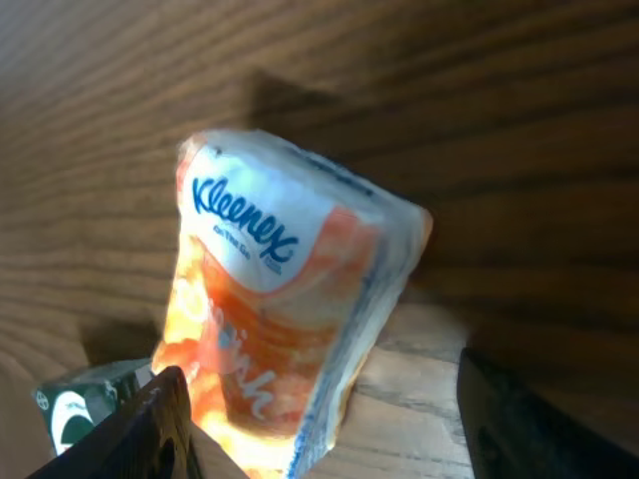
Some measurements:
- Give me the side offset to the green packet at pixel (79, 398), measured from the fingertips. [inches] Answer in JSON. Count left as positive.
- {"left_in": 3.4}
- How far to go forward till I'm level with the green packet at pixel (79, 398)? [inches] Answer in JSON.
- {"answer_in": 1.9}
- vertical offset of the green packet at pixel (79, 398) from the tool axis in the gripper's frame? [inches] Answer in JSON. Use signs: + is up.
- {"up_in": -2.0}
